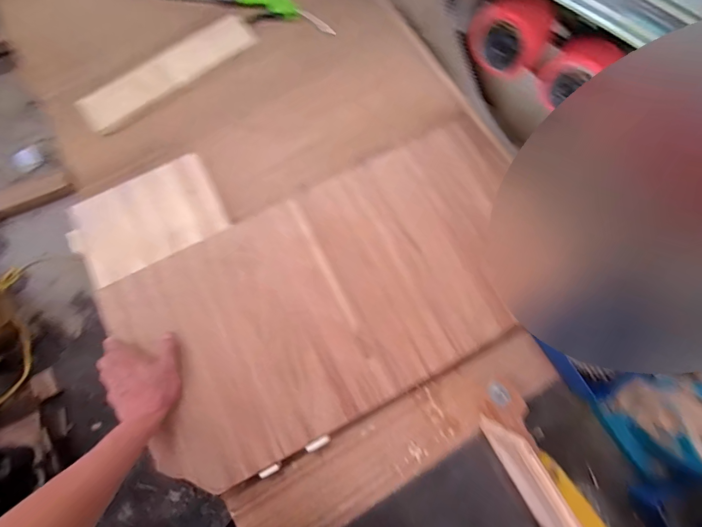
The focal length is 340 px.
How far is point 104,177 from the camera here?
67.7 centimetres

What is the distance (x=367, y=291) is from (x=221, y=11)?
2.329 feet

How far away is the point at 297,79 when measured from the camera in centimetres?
72.7

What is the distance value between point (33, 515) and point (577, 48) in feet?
2.956

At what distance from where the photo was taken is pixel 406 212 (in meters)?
0.616

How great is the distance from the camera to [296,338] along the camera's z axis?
571 mm

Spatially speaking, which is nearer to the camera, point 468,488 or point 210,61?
point 468,488

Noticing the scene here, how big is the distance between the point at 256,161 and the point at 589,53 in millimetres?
573

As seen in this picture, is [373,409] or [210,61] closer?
[373,409]

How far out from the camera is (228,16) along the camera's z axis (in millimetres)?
750

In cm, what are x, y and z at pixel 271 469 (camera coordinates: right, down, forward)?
(-12.4, 32.1, 53.0)

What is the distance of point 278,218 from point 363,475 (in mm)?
456

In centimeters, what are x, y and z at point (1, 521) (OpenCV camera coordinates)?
(-34.7, 25.5, 33.6)

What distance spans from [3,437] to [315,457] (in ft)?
3.844

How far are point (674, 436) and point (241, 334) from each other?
64.3 cm

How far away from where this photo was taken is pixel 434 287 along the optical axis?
0.591 metres

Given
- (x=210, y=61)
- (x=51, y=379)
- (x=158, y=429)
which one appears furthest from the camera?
(x=51, y=379)

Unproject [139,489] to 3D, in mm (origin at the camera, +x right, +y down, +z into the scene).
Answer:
(-761, 816, 1222)

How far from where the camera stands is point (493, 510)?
0.549m

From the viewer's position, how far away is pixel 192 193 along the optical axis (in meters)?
0.640

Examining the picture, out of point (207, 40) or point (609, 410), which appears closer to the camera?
point (609, 410)

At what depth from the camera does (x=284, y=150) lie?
26.30 inches

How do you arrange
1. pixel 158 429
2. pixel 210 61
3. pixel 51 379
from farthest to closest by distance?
pixel 51 379 > pixel 210 61 > pixel 158 429
